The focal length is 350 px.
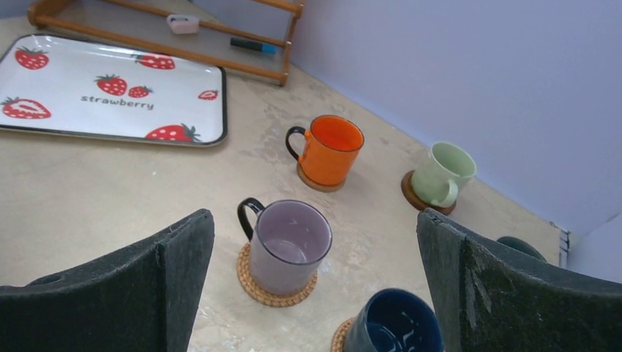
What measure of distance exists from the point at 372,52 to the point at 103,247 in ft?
2.055

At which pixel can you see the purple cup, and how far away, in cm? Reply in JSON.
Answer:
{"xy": [289, 246], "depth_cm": 46.7}

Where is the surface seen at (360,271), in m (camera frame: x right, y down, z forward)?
(0.070, 0.137, 0.493)

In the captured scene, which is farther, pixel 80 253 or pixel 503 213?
pixel 503 213

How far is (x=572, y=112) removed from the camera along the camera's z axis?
60.7cm

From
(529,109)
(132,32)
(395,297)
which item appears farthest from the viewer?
(132,32)

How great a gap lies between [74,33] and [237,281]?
60.4 centimetres

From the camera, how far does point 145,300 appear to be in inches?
3.58

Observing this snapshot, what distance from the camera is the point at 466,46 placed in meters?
0.651

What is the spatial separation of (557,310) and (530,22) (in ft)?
2.216

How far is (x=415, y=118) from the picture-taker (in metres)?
0.778

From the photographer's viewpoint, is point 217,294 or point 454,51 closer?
point 217,294

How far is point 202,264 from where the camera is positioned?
13.5cm

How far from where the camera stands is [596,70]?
560 millimetres

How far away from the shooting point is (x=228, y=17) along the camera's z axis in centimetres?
91.2

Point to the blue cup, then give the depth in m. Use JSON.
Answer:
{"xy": [393, 334], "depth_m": 0.416}

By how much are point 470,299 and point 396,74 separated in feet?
2.357

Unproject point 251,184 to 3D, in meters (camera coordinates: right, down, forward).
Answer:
(-0.094, 0.014, 0.549)

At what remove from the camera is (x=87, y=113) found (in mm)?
551
